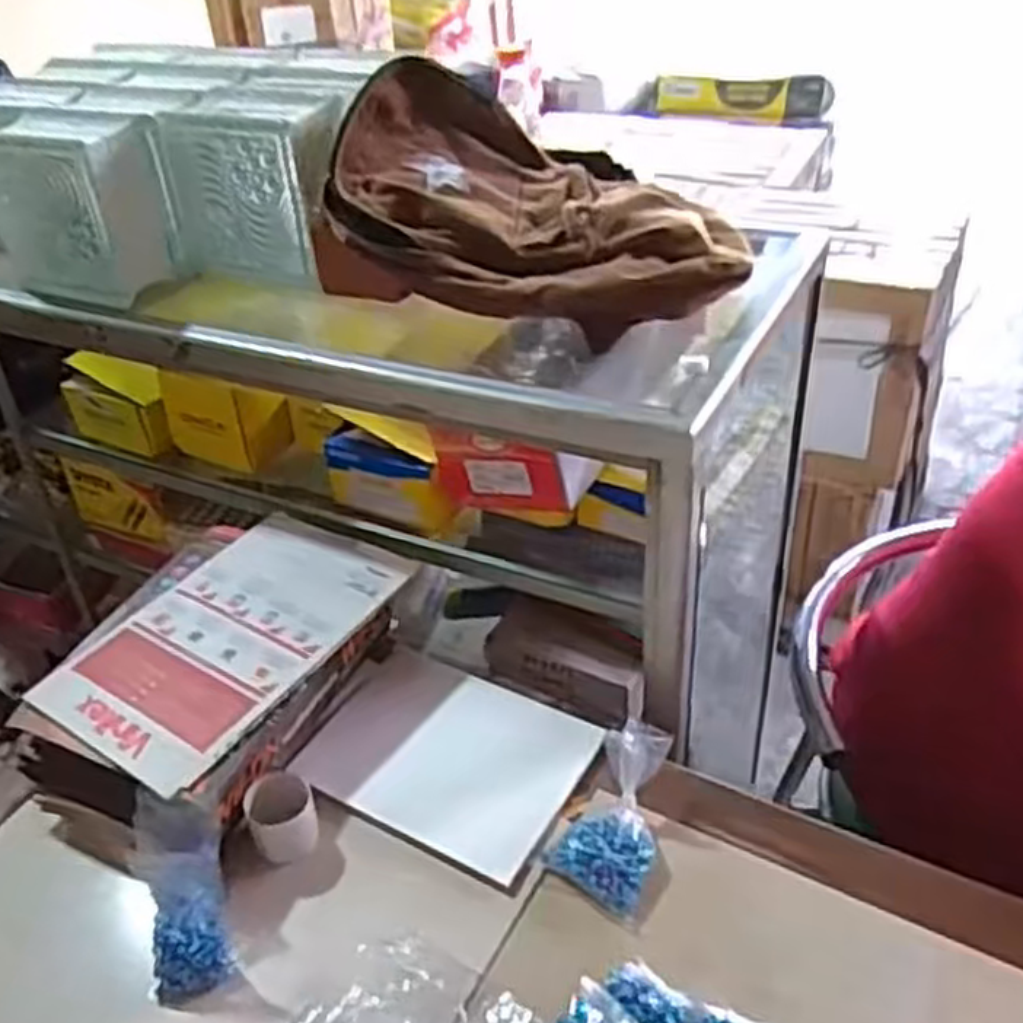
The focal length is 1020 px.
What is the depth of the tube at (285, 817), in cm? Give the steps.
Opposite edges: (281, 771), (281, 865)
Physical size ≈ 8.4 cm
Apparent size = 865 - 771 = 94 px
Depth = focal length · physical size / apparent size = 1020 · 8.4 / 94 = 91.1 cm
